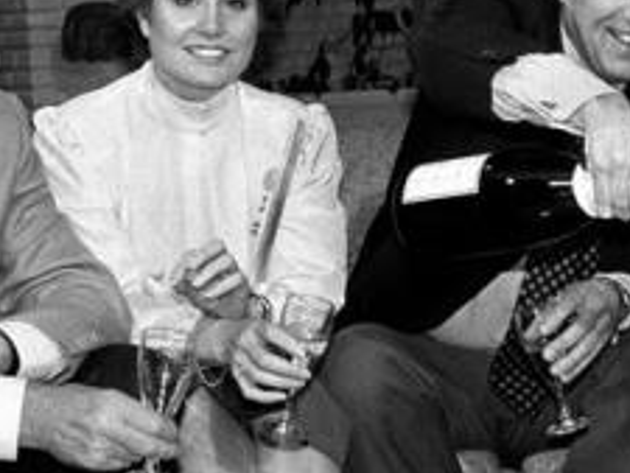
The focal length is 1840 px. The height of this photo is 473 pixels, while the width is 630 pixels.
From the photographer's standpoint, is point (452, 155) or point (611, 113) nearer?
point (611, 113)

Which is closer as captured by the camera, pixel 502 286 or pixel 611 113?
pixel 611 113

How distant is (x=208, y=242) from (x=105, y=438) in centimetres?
57

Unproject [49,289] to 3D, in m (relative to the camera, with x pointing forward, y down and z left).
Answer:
(2.53, 0.07, 0.36)

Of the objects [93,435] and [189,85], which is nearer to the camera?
[93,435]

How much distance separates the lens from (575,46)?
2.79 m

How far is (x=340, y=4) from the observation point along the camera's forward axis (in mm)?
7847

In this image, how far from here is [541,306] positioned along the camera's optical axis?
8.24 feet

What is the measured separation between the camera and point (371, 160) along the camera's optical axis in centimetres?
333

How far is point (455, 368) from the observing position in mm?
2713

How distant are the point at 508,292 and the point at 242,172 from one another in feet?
1.50

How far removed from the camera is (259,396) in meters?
2.33

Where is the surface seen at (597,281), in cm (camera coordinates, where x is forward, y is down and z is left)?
(258, 6, -40)

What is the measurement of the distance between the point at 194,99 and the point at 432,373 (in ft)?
1.92

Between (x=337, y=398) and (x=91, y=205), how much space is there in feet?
1.60

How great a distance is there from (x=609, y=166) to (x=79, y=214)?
918 millimetres

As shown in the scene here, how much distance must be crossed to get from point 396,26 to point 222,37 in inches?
171

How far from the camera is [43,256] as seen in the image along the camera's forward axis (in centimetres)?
255

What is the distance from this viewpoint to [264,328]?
2239mm

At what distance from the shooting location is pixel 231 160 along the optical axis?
2.85m

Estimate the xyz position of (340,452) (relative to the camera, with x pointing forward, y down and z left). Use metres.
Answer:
(2.54, 0.29, -0.04)
